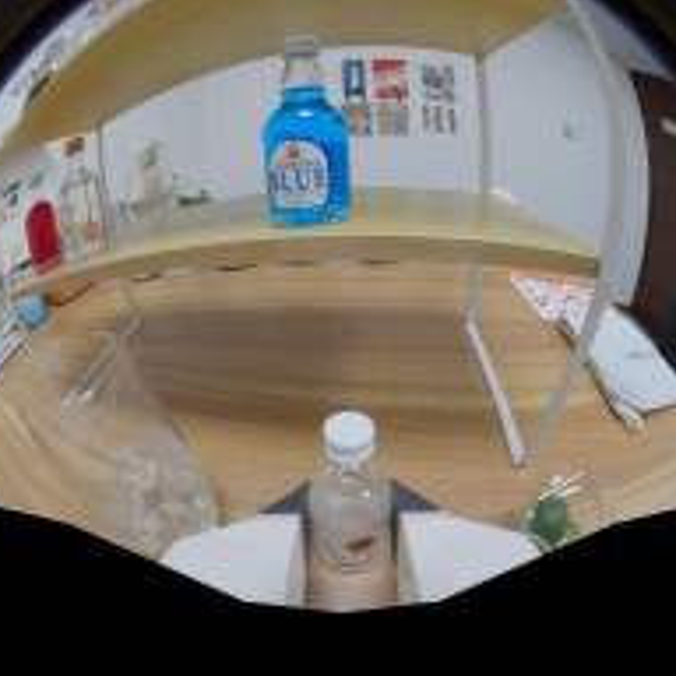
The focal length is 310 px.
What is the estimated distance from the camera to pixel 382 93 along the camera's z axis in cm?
136.9

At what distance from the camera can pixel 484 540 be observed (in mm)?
66

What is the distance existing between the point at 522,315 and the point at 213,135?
82.95 inches

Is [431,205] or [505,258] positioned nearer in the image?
[505,258]

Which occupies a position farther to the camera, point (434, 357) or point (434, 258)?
point (434, 357)

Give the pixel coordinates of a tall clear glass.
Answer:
(110, 441)

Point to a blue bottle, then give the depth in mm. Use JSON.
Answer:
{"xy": [308, 149], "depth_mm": 108}

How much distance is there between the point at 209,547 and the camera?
0.217 feet

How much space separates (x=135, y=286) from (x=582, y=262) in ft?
2.331

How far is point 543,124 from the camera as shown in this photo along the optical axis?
4.149 ft

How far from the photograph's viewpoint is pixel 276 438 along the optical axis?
0.229m

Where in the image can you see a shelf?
[459, 220]

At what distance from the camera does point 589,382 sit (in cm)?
24.6

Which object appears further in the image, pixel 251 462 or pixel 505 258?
pixel 251 462

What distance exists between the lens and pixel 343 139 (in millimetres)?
114

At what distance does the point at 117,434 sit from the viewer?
8.5 centimetres

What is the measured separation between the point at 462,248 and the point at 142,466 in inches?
5.96

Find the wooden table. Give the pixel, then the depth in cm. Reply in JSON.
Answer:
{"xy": [301, 353], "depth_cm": 32.2}

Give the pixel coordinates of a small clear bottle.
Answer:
[350,501]

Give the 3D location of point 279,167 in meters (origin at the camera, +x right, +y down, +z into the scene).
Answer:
(-0.025, -0.072, 0.113)

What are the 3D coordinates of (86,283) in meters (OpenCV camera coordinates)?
(-0.156, -0.034, 0.140)

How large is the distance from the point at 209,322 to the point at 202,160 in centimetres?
186.2
